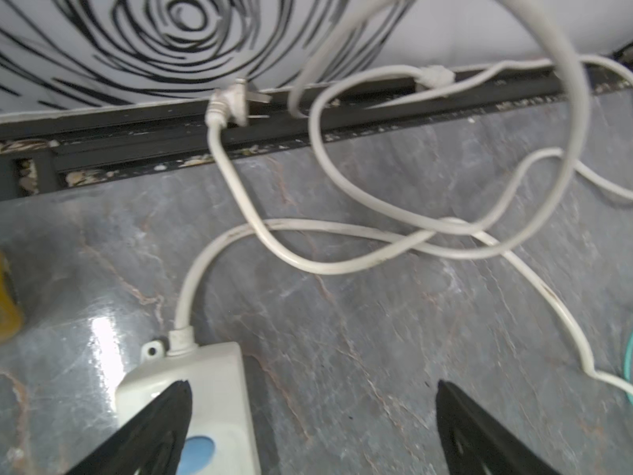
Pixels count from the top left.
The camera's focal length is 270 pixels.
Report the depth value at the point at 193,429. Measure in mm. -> 113 millimeters
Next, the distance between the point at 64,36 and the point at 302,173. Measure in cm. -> 14.0 centimeters
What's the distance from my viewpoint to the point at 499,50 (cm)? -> 25.4 centimeters
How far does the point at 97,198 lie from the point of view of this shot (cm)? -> 13.9 centimeters
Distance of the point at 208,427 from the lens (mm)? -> 115 millimeters
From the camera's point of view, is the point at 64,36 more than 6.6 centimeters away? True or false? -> True
